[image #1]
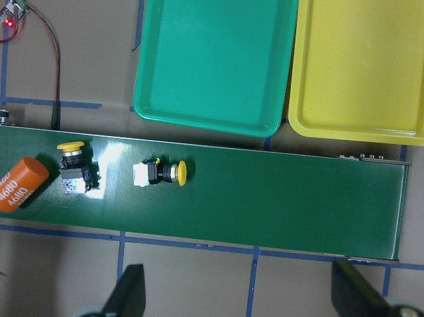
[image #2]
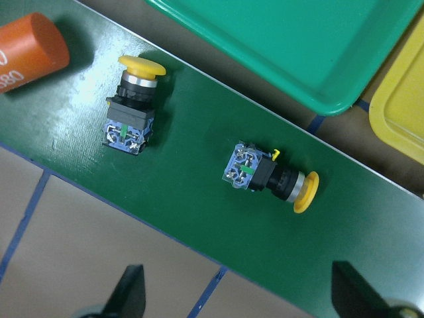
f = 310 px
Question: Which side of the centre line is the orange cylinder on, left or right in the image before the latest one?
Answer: left

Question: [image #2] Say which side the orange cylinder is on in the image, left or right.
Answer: left

